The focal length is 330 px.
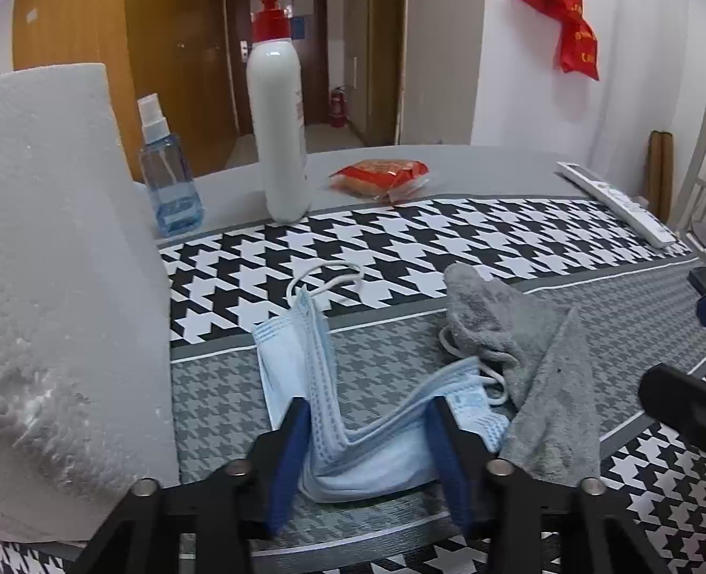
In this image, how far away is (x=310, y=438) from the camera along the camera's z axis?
108mm

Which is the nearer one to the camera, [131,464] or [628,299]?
[131,464]

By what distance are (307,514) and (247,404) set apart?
59mm

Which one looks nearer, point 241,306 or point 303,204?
point 241,306

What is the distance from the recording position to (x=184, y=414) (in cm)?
13.6

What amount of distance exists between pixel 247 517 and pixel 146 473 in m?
0.055

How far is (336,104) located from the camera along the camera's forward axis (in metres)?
3.116

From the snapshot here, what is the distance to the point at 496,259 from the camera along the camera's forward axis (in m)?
0.218

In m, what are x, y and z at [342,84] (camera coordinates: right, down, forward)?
(-0.138, -2.252, 3.127)

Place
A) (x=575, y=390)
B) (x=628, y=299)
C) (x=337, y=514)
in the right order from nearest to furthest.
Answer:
1. (x=337, y=514)
2. (x=575, y=390)
3. (x=628, y=299)

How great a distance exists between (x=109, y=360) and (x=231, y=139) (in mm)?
3335

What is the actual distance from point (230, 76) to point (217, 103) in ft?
2.810

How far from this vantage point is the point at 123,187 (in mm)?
139

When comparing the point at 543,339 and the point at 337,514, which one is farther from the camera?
the point at 543,339

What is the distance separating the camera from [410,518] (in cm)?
10.0

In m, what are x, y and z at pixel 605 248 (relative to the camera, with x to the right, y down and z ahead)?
(0.231, -0.042, 0.235)

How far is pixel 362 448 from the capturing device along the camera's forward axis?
0.342ft

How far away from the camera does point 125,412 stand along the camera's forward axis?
87mm

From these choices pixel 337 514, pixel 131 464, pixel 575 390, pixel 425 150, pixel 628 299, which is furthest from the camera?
pixel 425 150

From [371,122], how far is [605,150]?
5.942ft

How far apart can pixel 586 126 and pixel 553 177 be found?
4.424 ft

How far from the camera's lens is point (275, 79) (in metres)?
0.185

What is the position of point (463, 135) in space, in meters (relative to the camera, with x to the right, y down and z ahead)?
(0.452, -0.649, 1.222)
